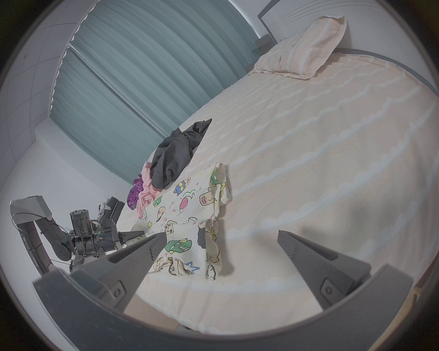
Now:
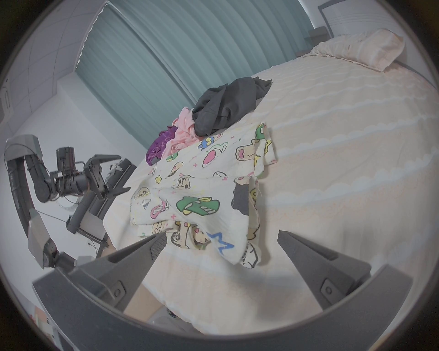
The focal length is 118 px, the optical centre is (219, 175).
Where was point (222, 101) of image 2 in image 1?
[164, 163]
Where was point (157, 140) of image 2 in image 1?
[133, 190]
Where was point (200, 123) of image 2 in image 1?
[154, 182]
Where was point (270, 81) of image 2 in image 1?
[209, 121]
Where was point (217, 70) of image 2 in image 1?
[177, 101]
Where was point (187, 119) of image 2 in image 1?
[146, 177]
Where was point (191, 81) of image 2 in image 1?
[157, 116]
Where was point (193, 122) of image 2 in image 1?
[150, 180]
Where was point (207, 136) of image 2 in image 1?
[163, 188]
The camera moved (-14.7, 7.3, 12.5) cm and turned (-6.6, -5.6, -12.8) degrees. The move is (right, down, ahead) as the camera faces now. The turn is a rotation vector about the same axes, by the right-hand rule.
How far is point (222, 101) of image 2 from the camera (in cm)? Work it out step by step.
In image 1: (164, 163)
Lens distortion: too large to triangulate
Depth by eye ≈ 28.2 cm
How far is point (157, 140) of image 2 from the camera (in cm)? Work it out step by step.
In image 1: (133, 190)
Lens distortion: too large to triangulate
Depth by eye ≈ 50.2 cm
